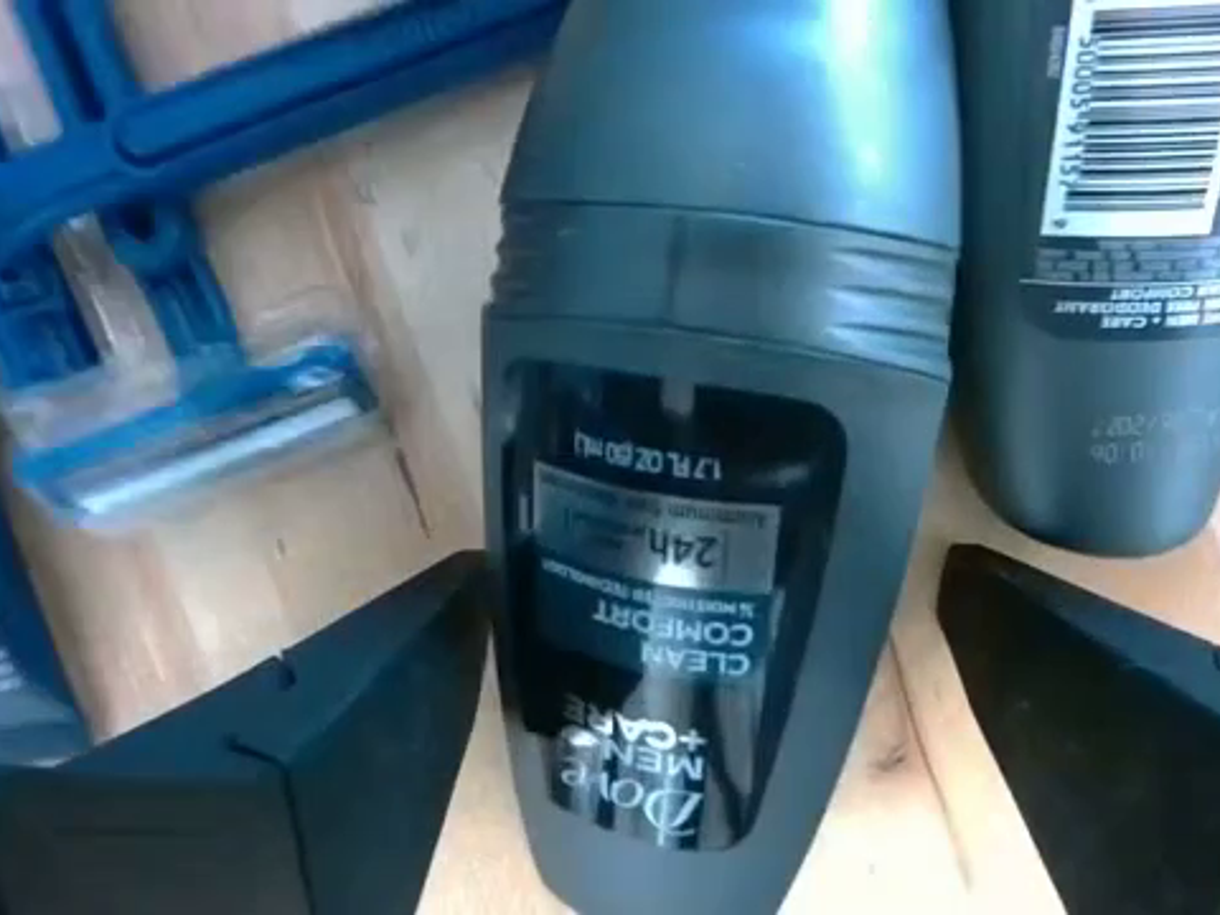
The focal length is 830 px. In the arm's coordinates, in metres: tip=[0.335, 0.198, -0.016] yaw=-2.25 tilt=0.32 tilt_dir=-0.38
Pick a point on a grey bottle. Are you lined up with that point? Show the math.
Grey bottle: at (718, 369)
Going straight down, the gripper lands at: (737, 595)
Offset right in the image ≈ -0.002 m
Offset up in the image ≈ 0.027 m
Image right, in the arm's axes = (cos(yaw), sin(yaw)) = (cos(-2.25), sin(-2.25)) = (-0.628, -0.778)
Image up, in the arm's axes = (-sin(yaw), cos(yaw)) = (0.778, -0.628)
Move = offset right * image right + offset up * image up = -0.002 * (-0.628, -0.778) + 0.027 * (0.778, -0.628) = (0.022, -0.015) m
Goal = tip + move = (0.335, 0.198) + (0.022, -0.015) = (0.357, 0.183) m
Length of the move = sqrt(0.022^2 + (-0.015)^2) = 0.027 m
Lined up (within 0.02 m)? 0.027 >= 0.02, so no
